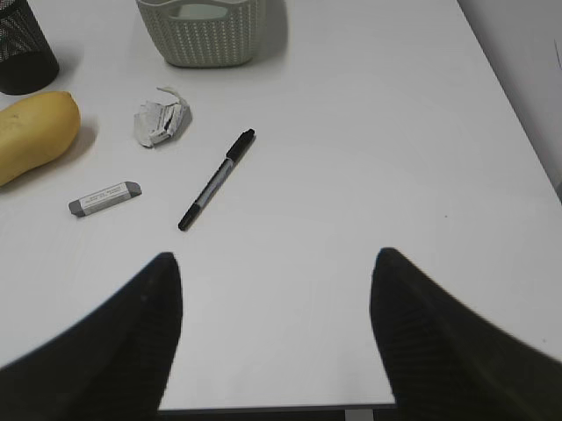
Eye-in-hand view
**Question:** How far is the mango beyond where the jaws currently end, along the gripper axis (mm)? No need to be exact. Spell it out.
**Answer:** Three hundred fourteen millimetres.

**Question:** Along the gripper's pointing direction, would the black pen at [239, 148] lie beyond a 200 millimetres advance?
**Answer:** Yes.

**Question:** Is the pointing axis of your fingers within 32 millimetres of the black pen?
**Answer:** No.

